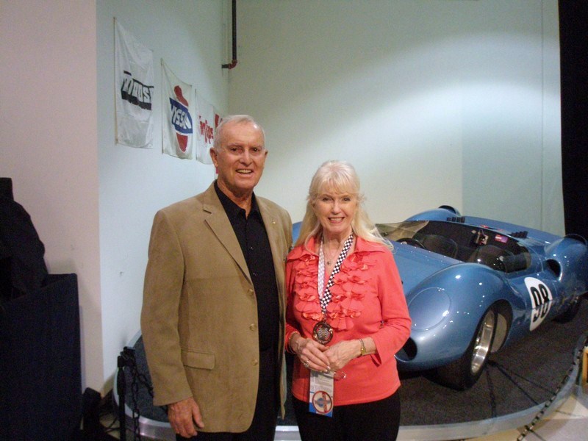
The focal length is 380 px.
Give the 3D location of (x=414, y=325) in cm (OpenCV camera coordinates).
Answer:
(64, 56, 205)

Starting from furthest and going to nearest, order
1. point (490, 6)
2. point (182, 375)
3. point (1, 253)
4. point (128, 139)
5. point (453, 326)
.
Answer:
point (490, 6)
point (128, 139)
point (453, 326)
point (1, 253)
point (182, 375)

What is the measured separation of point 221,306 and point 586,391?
2739 millimetres

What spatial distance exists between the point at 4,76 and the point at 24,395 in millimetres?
1716

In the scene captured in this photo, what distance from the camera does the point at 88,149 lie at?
7.25 feet

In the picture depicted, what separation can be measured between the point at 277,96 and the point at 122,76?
4305mm

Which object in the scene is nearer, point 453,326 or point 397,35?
point 453,326

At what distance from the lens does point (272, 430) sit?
1361 millimetres

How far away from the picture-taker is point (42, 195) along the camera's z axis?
2.22m

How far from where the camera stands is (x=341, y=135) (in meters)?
6.52

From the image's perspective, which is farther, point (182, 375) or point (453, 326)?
point (453, 326)

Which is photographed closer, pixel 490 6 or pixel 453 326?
pixel 453 326

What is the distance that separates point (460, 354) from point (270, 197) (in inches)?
191

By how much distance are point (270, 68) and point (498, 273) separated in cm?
536

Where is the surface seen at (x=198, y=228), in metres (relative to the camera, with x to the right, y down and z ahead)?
(-0.29, 0.02, 1.18)

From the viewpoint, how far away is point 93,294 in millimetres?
2270

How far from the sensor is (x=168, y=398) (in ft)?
3.69

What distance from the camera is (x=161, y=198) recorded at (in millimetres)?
3441

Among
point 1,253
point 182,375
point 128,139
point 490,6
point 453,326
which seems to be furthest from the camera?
point 490,6

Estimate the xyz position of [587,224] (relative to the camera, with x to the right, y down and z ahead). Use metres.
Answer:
(3.49, 0.05, 4.57)

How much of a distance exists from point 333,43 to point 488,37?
8.23ft

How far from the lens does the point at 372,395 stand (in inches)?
48.1

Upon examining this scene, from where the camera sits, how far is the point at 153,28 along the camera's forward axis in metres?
3.15
